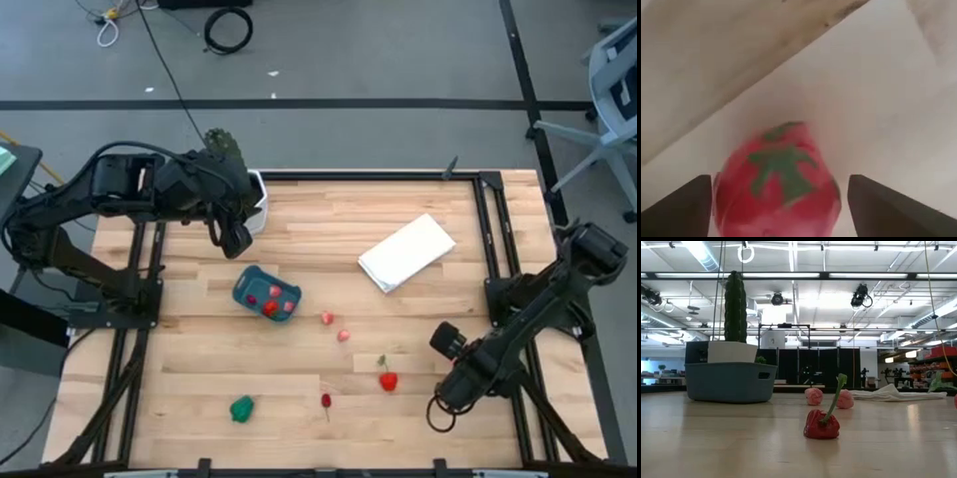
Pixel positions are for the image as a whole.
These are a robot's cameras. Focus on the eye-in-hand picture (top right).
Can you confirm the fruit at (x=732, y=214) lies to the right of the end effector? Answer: no
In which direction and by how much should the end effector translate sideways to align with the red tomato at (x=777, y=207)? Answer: 4 mm to the left
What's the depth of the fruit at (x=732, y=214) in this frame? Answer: 91 mm
